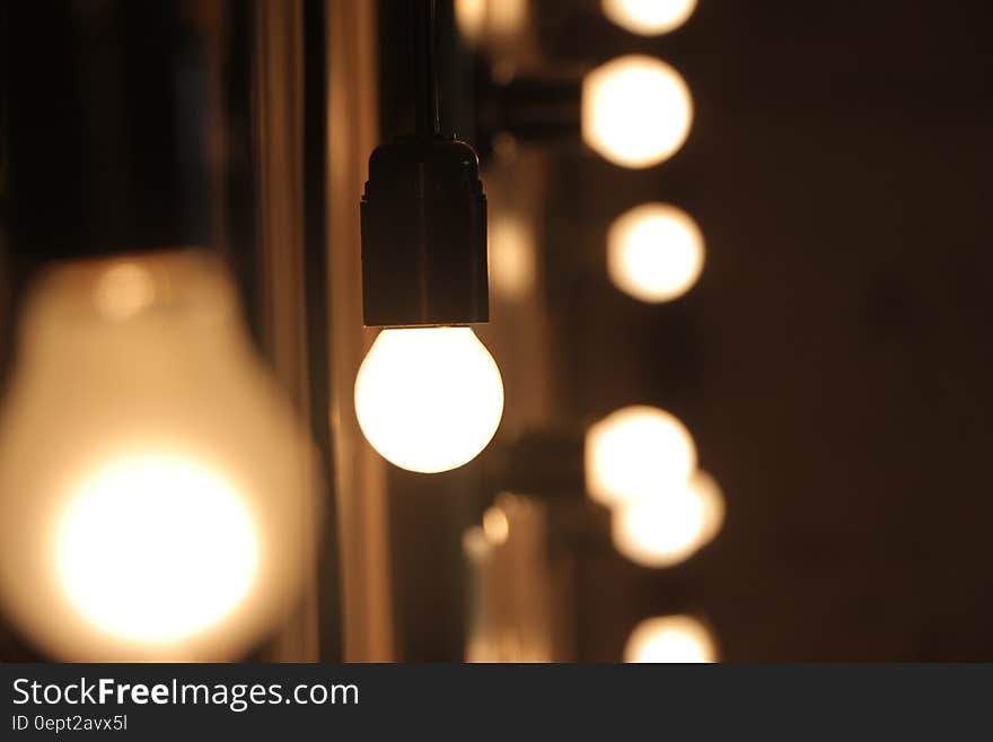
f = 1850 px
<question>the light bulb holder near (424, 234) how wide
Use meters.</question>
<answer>0.036 m</answer>
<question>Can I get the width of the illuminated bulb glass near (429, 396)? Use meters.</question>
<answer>0.046 m</answer>
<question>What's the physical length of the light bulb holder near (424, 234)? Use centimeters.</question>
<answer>5.7 cm</answer>
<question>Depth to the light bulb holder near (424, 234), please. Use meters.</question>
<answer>0.551 m</answer>
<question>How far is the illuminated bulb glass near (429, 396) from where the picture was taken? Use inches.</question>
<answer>22.2 in</answer>
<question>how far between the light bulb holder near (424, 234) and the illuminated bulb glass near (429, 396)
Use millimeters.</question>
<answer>50 mm</answer>
